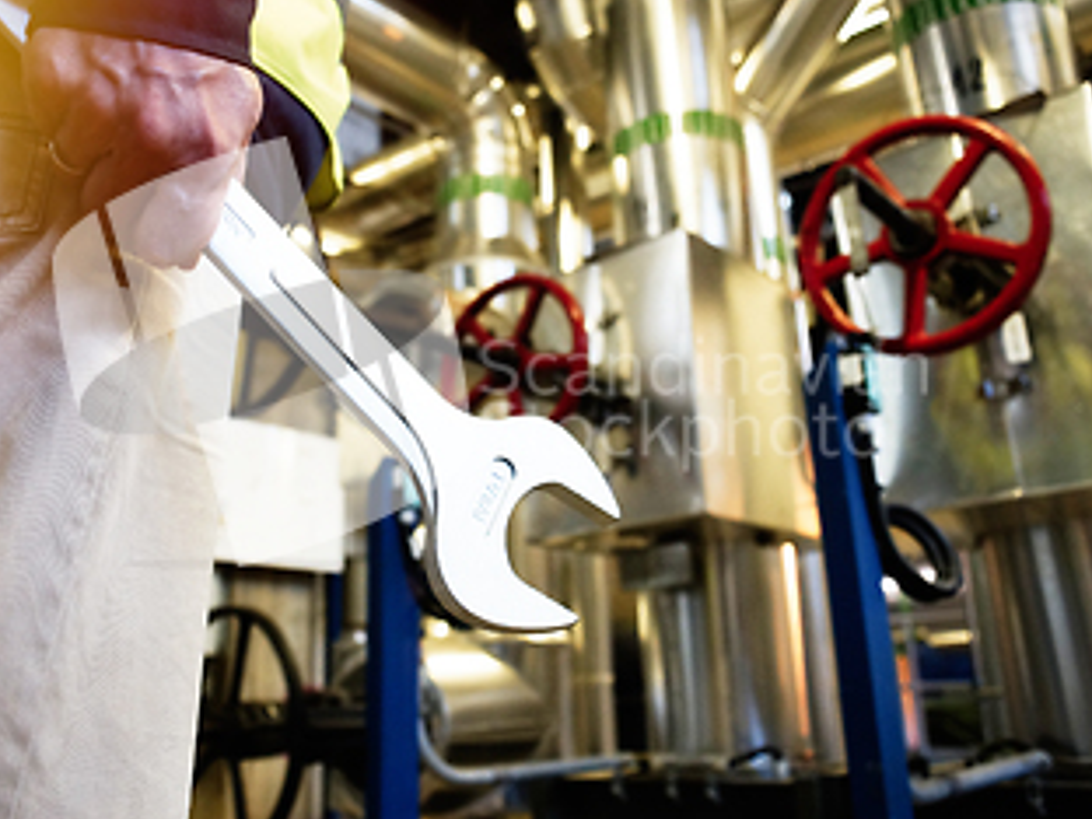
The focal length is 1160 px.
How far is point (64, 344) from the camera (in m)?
0.780
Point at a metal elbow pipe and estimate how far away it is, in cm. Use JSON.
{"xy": [467, 127], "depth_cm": 302.1}
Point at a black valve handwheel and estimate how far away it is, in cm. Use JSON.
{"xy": [246, 740], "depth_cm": 179.9}
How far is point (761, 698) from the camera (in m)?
2.051
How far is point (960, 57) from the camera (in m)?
2.018
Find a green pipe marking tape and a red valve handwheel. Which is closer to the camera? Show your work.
Green pipe marking tape: at (974, 1), depth ≈ 202.3 cm
Red valve handwheel: at (943, 236), depth ≈ 170.5 cm
Depths: 170.5 < 202.3
Answer: red valve handwheel
